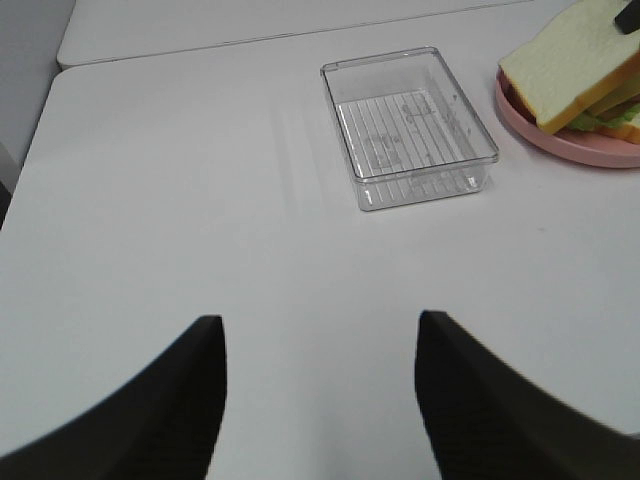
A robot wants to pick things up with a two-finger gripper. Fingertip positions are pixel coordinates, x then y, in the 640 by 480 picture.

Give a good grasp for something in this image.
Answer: [[436, 126], [484, 121]]

